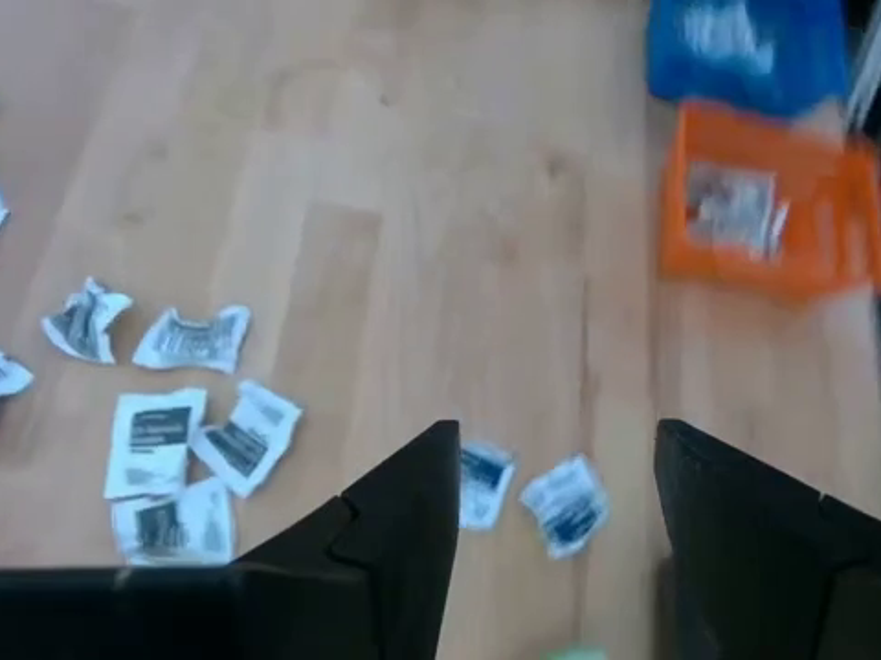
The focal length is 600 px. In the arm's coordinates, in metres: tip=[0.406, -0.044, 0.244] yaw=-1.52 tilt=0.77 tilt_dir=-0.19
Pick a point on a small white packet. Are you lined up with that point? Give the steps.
Small white packet: at (158, 418)
Spot straight below the gripper: (424, 535)
Offset right in the picture: about -0.147 m
Offset up in the picture: about 0.059 m
Picture right, in the arm's axes = (cos(yaw), sin(yaw)) = (cos(-1.52), sin(-1.52)) = (0.051, -0.999)
Picture up, in the arm's axes = (-sin(yaw), cos(yaw)) = (0.999, 0.051)
Move = offset right * picture right + offset up * picture up = -0.147 * (0.051, -0.999) + 0.059 * (0.999, 0.051) = (0.051, 0.150) m
Target = tip + move = (0.406, -0.044) + (0.051, 0.150) = (0.457, 0.106) m
Distance to move = sqrt(0.051^2 + 0.150^2) = 0.158 m
Lined up (within 0.02 m)? 0.158 >= 0.02, so no
